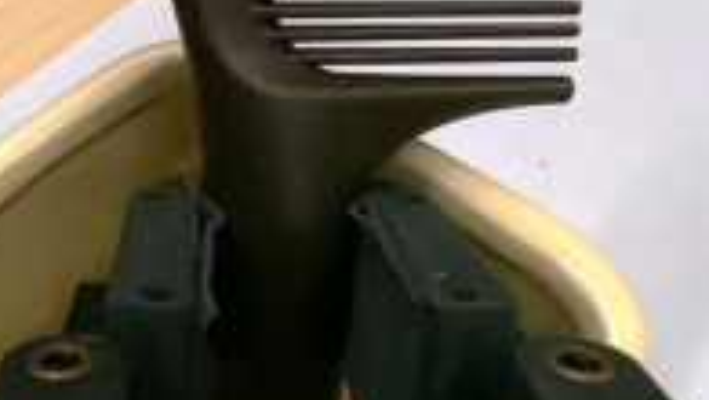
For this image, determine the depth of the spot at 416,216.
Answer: 9.7 centimetres
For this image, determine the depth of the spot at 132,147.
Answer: 12.1 centimetres
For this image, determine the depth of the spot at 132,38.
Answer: 26.9 centimetres
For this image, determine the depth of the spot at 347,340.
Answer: 10.3 centimetres
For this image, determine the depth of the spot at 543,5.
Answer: 10.6 centimetres
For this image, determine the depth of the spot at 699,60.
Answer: 29.4 centimetres
